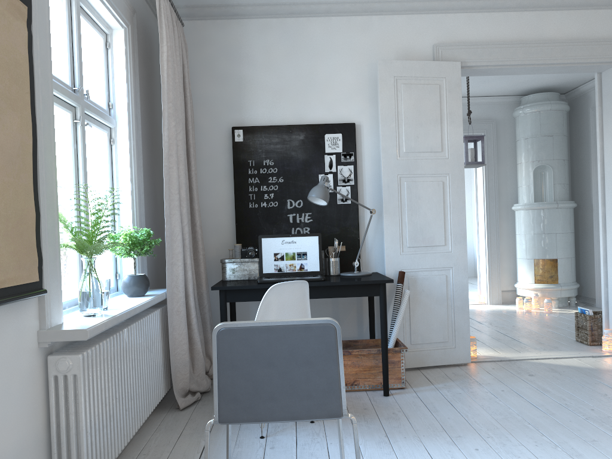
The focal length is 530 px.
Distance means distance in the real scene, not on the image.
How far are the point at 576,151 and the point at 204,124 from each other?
534cm

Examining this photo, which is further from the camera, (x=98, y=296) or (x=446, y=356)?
(x=446, y=356)

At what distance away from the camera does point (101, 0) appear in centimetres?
282

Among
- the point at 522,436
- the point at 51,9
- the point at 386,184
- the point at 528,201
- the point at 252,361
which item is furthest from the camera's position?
the point at 528,201

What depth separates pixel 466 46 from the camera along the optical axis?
411 centimetres

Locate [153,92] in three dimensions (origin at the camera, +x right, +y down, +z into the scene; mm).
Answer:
(-1107, -1061, 3842)

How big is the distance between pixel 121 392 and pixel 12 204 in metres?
1.08

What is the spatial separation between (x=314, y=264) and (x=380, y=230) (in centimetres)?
70

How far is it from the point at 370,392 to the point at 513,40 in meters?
2.91

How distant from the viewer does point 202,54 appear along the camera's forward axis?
4.10m

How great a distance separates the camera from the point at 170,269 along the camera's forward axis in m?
3.25

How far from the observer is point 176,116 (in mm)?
3380

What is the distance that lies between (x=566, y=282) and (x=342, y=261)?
3.96 meters

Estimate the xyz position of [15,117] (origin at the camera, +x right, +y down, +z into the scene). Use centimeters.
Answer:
(-98, -41, 179)

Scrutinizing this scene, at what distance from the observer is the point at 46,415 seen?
6.62 feet

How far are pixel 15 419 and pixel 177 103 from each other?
2.19m

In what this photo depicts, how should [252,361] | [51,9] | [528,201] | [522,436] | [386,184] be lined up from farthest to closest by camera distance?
1. [528,201]
2. [386,184]
3. [522,436]
4. [51,9]
5. [252,361]

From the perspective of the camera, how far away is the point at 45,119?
6.76ft

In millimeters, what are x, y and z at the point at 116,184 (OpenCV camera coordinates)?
(-1137, -330, 3185)

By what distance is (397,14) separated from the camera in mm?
4131

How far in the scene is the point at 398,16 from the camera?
4135 millimetres

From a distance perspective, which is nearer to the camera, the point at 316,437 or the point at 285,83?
the point at 316,437
